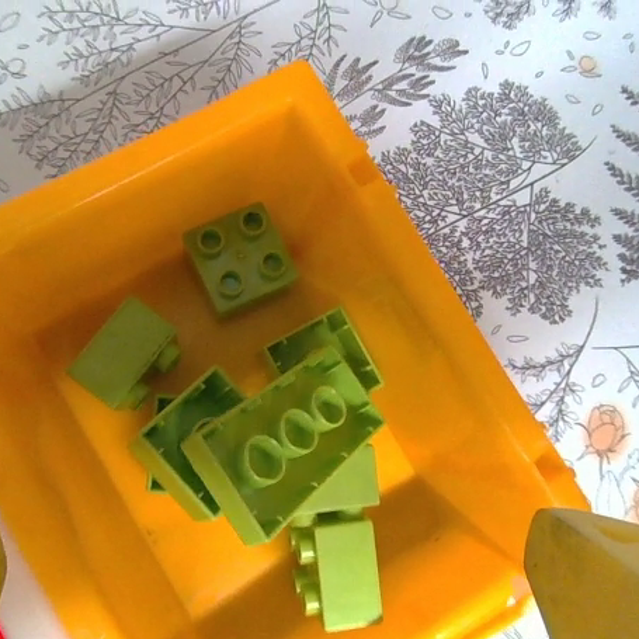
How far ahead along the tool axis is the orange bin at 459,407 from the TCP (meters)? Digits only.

0.057

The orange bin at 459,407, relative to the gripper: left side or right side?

right

